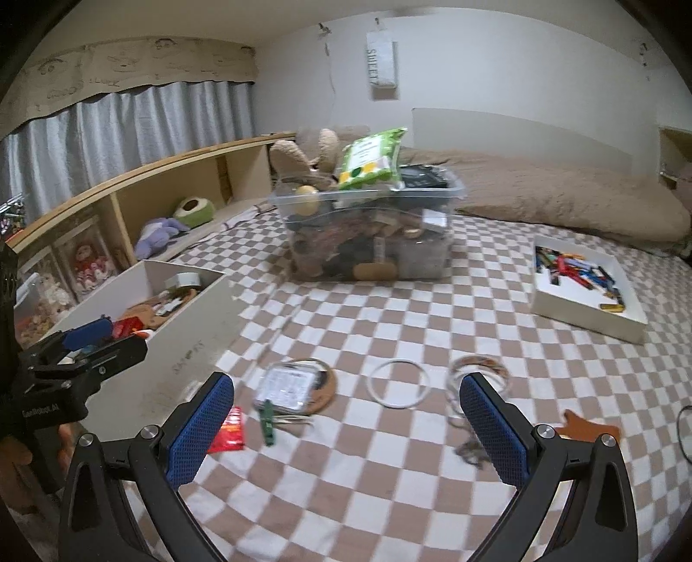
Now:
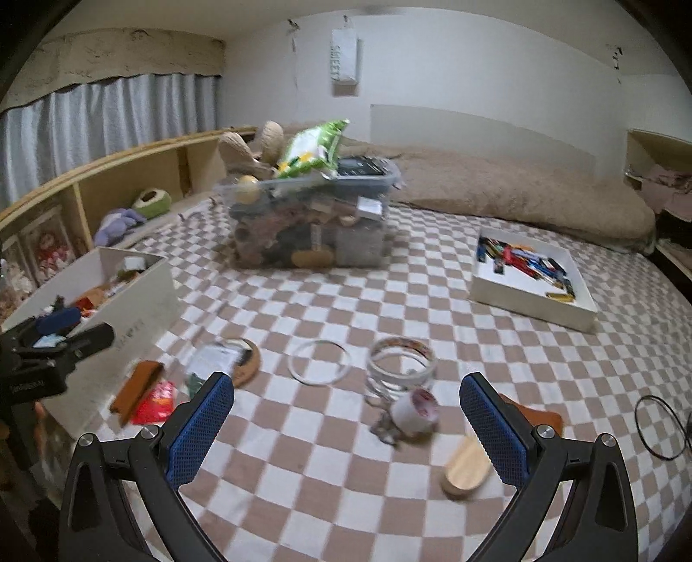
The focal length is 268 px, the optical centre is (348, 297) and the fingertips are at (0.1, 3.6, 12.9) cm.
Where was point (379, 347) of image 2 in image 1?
[456, 366]
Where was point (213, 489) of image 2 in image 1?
[297, 521]
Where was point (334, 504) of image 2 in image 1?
[423, 527]
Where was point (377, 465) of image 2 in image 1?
[463, 486]
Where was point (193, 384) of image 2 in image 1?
[266, 411]
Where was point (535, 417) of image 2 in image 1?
[595, 429]
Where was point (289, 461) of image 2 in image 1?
[377, 487]
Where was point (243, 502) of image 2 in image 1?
[331, 532]
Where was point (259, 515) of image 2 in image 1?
[348, 544]
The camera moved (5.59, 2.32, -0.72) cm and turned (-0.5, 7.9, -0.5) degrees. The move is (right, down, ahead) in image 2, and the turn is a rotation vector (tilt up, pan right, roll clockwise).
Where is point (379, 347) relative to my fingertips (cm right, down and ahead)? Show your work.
Match in image 1: (456, 366)
Lens distortion: too large to triangulate
Depth by eye ~ 35.1 cm
Right of the camera = (x - centre x) * depth / focal length = (379 - 348) * 35.1 / 268 = 4.1 cm
Down from the camera = (y - centre y) * depth / focal length = (347 - 297) * 35.1 / 268 = 6.5 cm
Offset = (right, down, depth) - fingertips = (4.1, 6.5, 35.1) - (0.1, 3.6, 12.9) = (4.0, 2.9, 22.2) cm
If I closed now, would that point be between the fingertips? no
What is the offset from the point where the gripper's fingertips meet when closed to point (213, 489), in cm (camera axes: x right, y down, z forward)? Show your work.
Match in image 1: (297, 521)
Lens distortion: too large to triangulate
Depth by eye ~ 18.4 cm
Right of the camera ~ -13.1 cm
Down from the camera ~ 18.6 cm
Offset = (right, down, depth) - fingertips = (-13.1, 18.6, 18.4) - (0.1, 3.6, 12.9) = (-13.2, 15.0, 5.5) cm
If I closed now, would that point be between the fingertips? no
